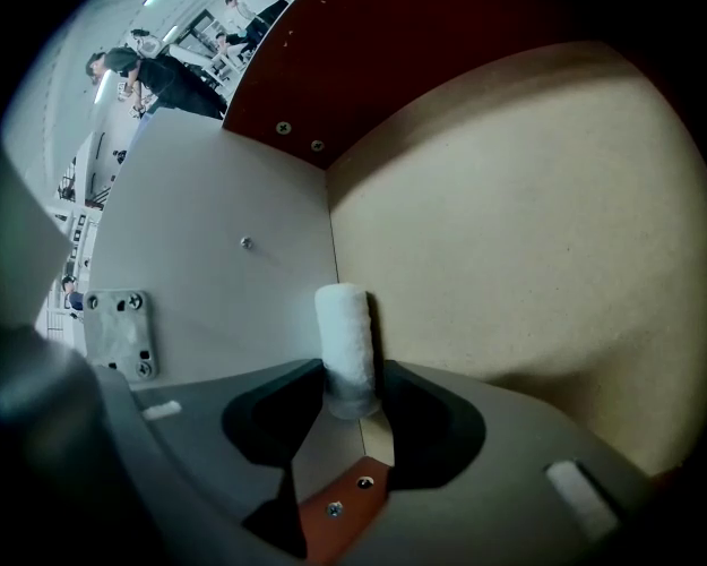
Query: depth from camera for the spot at pixel (374, 293)
Result: Roughly 11.1 centimetres.
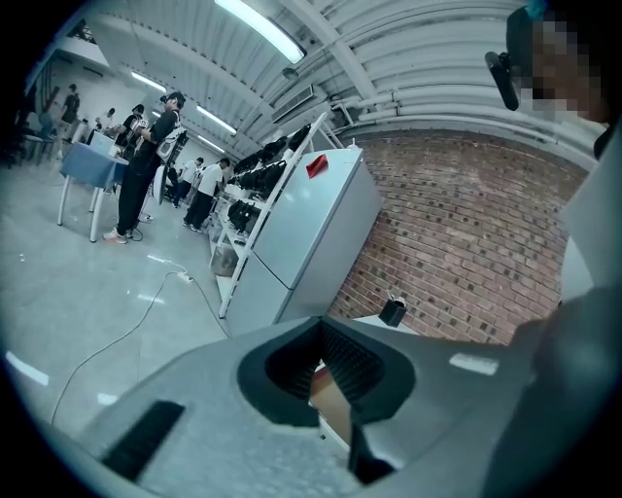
Query: depth from camera for the spot at pixel (374, 256)
Result: Roughly 109.6 centimetres.
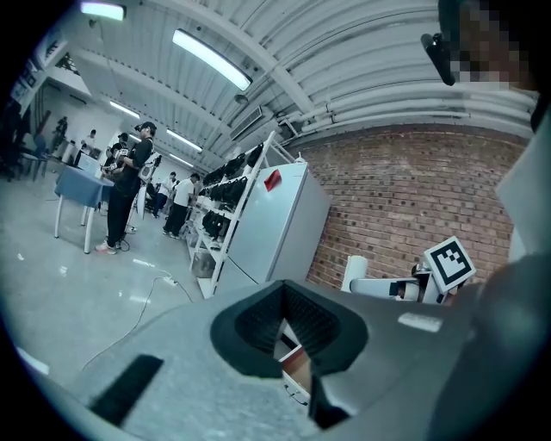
Query: depth from camera for the spot at pixel (251, 280)
Result: Roughly 77.8 centimetres.
